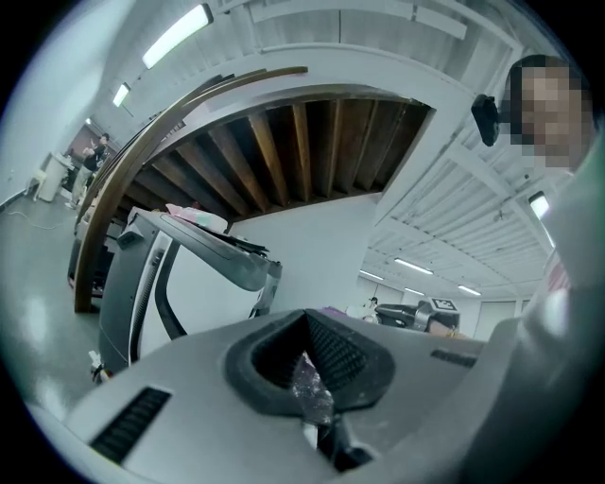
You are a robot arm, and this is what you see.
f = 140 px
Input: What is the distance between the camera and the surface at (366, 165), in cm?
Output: 139.0
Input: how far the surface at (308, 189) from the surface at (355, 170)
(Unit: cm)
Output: 55.9
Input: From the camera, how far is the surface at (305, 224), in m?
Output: 1.735
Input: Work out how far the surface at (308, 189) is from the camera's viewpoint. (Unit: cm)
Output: 158.5
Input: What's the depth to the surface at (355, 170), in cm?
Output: 135.2
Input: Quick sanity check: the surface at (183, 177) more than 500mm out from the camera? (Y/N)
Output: Y
